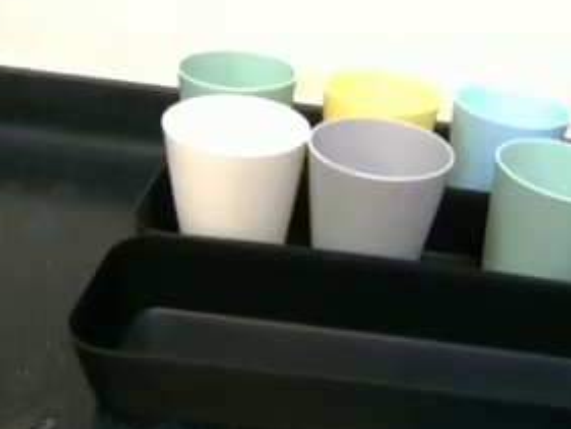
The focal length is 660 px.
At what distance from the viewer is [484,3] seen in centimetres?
43.9

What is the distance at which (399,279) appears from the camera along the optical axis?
1.036 ft

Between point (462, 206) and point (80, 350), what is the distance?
228 millimetres

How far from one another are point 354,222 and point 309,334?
0.202 ft

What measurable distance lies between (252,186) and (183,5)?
20.3 centimetres

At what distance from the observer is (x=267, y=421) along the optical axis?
0.27 metres

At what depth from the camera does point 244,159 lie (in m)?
0.32

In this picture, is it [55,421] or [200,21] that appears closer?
[55,421]

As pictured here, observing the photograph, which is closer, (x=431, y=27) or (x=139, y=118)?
(x=431, y=27)

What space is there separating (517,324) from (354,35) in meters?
0.24

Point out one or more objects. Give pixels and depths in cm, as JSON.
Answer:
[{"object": "rack", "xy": [356, 413], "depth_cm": 25.9}]

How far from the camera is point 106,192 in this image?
1.506 ft

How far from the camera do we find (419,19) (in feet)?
1.48

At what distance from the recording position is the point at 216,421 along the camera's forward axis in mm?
274

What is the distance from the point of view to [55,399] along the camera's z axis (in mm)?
291

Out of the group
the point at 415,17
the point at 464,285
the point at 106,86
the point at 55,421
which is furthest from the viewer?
the point at 106,86

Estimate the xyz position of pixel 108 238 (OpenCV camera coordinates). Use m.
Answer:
(-0.106, 0.016, 0.410)

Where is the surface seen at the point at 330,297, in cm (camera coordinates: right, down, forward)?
(2.3, 4.2, 32.6)
